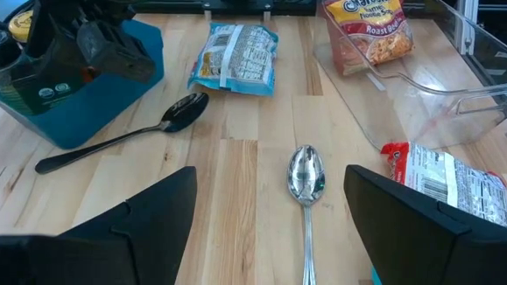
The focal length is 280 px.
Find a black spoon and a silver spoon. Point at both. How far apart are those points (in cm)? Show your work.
Black spoon: at (143, 132), depth ≈ 34.2 cm
Silver spoon: at (306, 176), depth ≈ 28.1 cm
Offset across the image ≈ 18.9 cm
Depth offset = 34.2 − 28.1 = 6.1 cm
Distance = √(offset across the image² + depth offset²) = √(18.9² + 6.1²) = 19.9 cm
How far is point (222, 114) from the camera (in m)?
0.36
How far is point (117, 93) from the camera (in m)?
0.34
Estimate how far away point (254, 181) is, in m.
0.30
